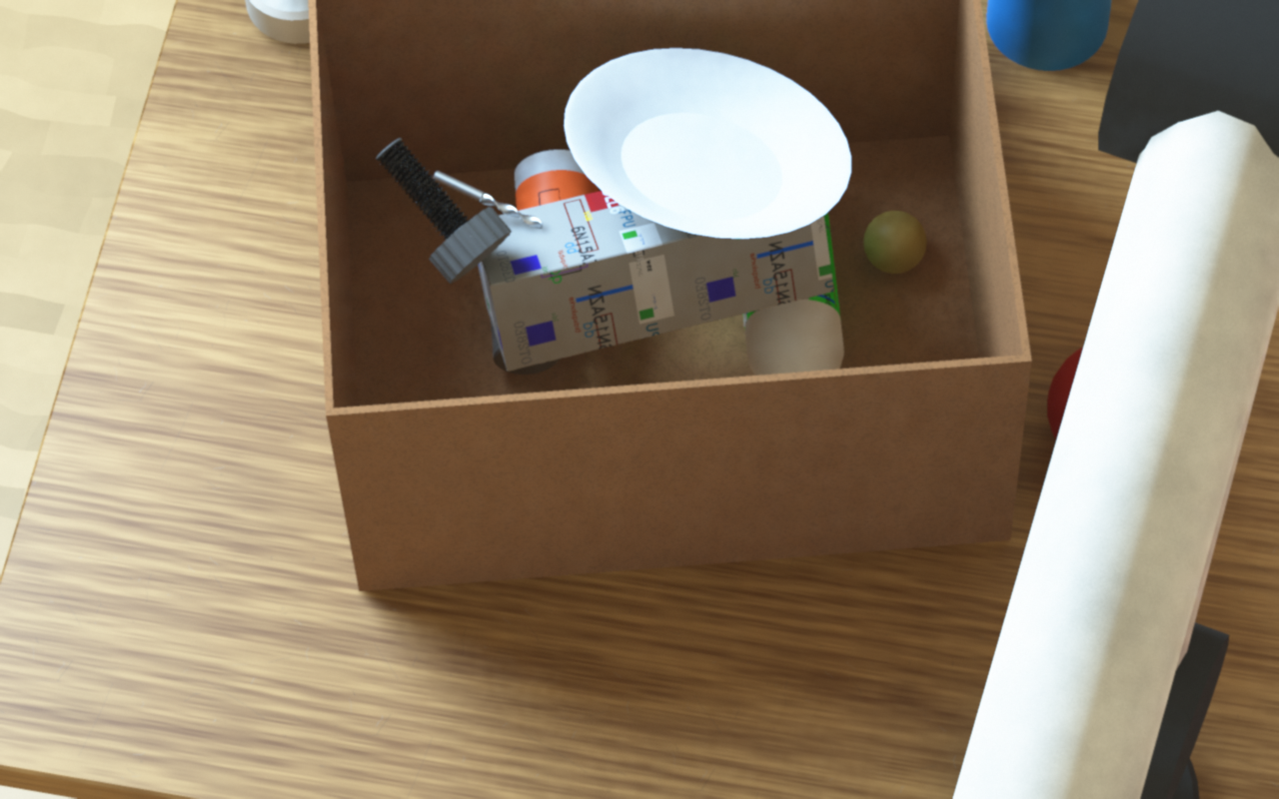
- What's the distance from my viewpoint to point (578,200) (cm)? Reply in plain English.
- Somewhere near 246 cm.
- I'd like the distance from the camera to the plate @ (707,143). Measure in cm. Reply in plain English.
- It's roughly 245 cm from the lens.
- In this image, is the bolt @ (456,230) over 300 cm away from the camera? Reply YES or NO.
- NO.
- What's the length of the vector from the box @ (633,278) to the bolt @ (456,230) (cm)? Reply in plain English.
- roughly 11 cm
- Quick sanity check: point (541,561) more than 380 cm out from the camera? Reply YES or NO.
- NO.
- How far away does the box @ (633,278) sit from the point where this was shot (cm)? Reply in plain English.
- Maybe 242 cm.
